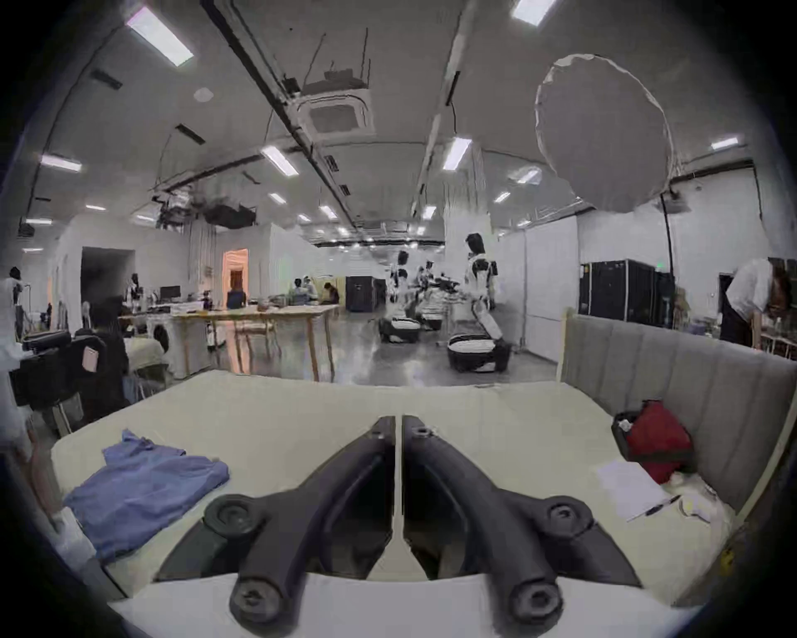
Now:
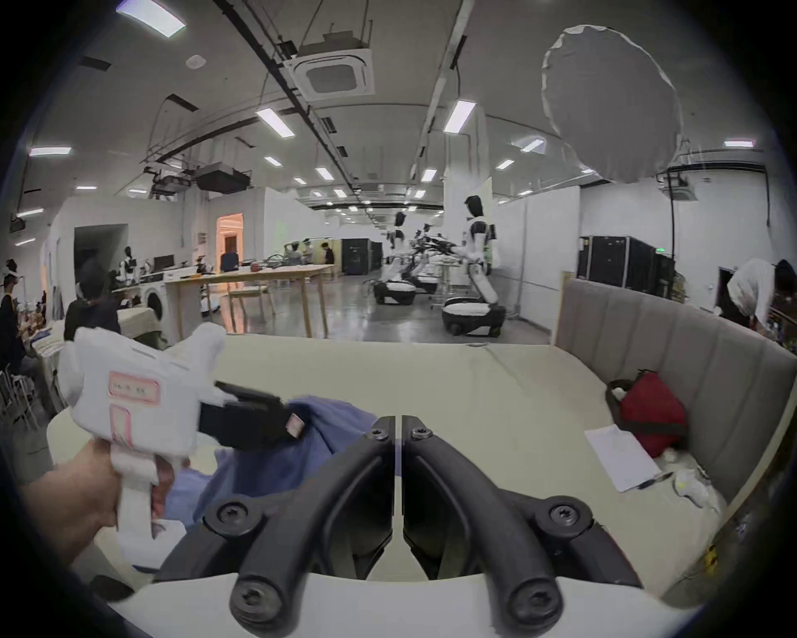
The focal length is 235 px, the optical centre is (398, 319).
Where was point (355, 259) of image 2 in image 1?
[359, 296]
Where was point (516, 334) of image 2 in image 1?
[522, 368]
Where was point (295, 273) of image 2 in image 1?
[301, 315]
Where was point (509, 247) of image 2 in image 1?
[511, 281]
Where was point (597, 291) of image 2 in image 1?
[599, 326]
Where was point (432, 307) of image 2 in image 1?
[437, 345]
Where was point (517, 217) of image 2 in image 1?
[516, 249]
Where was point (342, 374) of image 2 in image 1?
[353, 420]
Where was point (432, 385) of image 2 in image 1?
[442, 430]
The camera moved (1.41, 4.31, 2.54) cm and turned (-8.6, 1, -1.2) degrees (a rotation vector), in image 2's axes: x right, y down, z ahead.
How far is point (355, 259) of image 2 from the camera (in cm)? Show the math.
In image 1: (359, 296)
Lens distortion: small
Corrected for the turn = (359, 296) rotated by (8.6, -1, 1.2) degrees = (355, 259)
Disparity in x = 355 - 355 = 0 px, too small to triangulate
Estimated depth ~ 784.1 cm
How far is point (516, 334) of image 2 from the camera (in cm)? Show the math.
In image 1: (522, 368)
Lens distortion: too large to triangulate
Estimated depth ~ 252.7 cm
